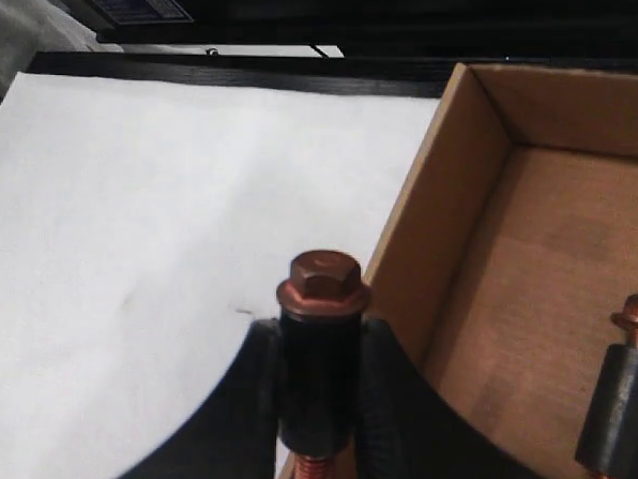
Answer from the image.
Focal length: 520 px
(1) the camera and point x=289, y=327 more than 20 centimeters apart? Answer yes or no.
Solution: No.
(2) what's the real distance point x=465, y=156 to the cardboard box near x=440, y=231
Give it in centimetres.
Solution: 2.9 centimeters.
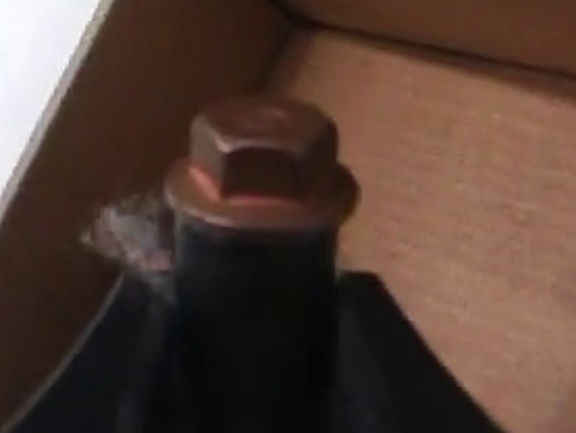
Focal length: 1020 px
(3) the camera and the black sleeve near x=244, y=350 more than 21 centimeters apart? Answer yes or no.
Solution: No.
(4) what's the real distance point x=67, y=88 to the coppery hex-headed bolt near x=260, y=167
Give it in centimetres.
Solution: 9.8 centimeters.
